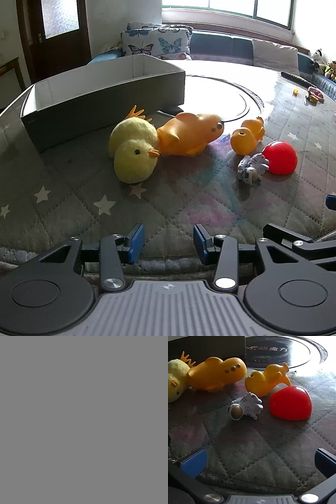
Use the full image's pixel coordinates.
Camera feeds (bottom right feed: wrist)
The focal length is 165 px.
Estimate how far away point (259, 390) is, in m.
0.24
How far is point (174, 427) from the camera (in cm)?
21.5
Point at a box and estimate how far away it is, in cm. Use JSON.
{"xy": [189, 349], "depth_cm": 32.0}
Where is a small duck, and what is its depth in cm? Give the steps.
Pixel: (265, 380)
Endpoints: (245, 388), (287, 372)
Apparent span = sqrt((287 - 245)**2 + (388 - 372)**2) = 45 px
True span ~ 7.1 cm
Distance from the camera = focal length * true span / apparent span = 165 * 7.1 / 45 = 26.0 cm
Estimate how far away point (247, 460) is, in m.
0.18
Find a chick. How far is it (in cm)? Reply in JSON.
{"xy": [171, 387], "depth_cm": 23.5}
